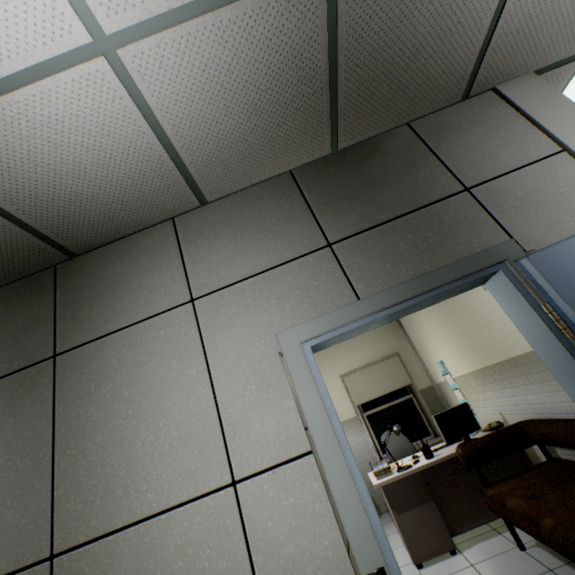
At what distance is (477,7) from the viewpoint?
1.56 meters

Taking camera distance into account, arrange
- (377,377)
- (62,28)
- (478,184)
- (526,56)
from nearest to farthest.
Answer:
(62,28), (478,184), (526,56), (377,377)

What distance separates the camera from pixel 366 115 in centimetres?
189

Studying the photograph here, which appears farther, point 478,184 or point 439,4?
point 478,184

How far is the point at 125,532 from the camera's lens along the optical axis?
4.38 ft

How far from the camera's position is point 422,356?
5691mm

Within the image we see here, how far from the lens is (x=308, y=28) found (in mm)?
1370

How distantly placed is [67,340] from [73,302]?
0.26 meters

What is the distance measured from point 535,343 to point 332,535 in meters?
1.37

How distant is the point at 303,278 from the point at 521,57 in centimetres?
211

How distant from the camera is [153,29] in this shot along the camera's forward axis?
1.20 m

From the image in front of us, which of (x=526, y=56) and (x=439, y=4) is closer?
(x=439, y=4)

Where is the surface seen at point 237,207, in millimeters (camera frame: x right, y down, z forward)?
(-352, -568, 2029)

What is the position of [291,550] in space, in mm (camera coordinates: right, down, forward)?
(17, 1108, 1212)

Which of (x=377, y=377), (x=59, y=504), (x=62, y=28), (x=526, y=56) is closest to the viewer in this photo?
(x=62, y=28)

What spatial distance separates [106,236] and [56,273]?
1.54ft

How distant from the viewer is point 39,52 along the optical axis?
113 centimetres

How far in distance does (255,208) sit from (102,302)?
119 centimetres

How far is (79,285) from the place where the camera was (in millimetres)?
1976

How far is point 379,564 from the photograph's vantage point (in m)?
1.12

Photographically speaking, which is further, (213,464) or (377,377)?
(377,377)

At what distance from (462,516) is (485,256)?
342 centimetres

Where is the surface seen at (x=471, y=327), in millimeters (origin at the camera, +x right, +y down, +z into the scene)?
(2337, 508, 3656)
